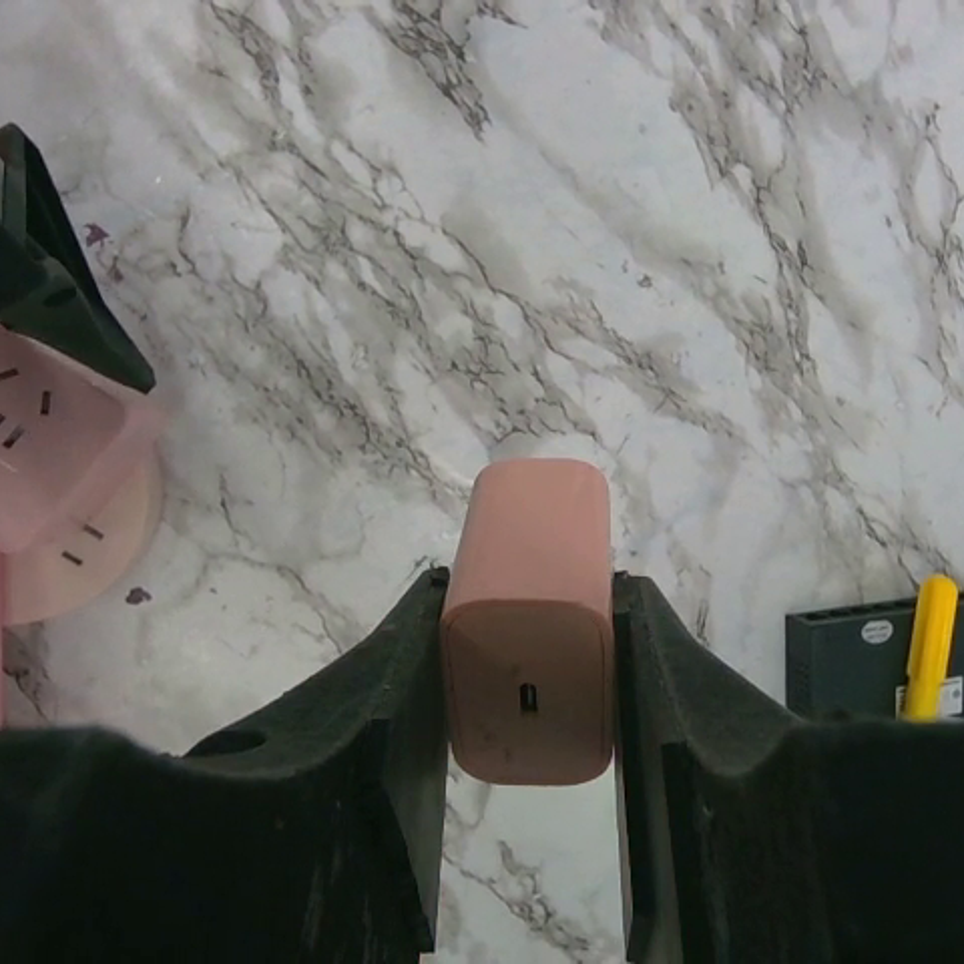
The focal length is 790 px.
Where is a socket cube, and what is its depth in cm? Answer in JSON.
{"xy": [23, 452], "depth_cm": 24.6}
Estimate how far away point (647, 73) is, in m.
0.389
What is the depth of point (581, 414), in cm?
39.3
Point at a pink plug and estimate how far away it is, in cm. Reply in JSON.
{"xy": [529, 625], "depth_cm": 12.0}
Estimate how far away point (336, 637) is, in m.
0.365
